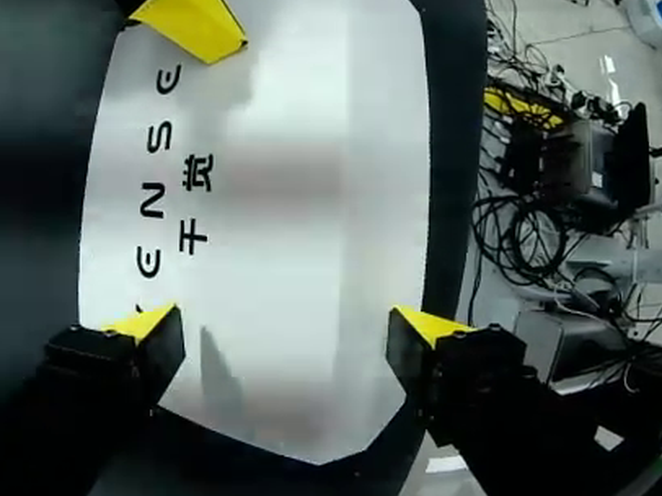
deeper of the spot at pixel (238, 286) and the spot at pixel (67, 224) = the spot at pixel (67, 224)
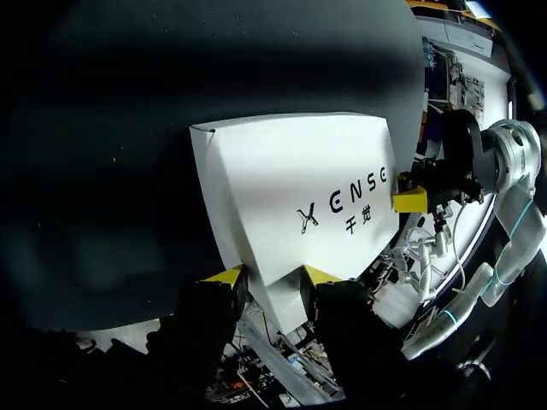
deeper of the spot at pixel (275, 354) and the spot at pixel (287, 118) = the spot at pixel (275, 354)
